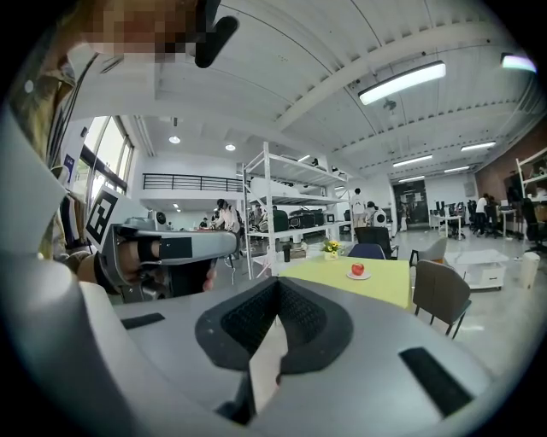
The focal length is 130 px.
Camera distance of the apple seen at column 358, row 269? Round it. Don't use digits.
Sixty-eight centimetres
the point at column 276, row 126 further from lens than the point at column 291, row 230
Yes
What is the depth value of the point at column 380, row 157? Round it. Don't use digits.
Three hundred thirty-nine centimetres
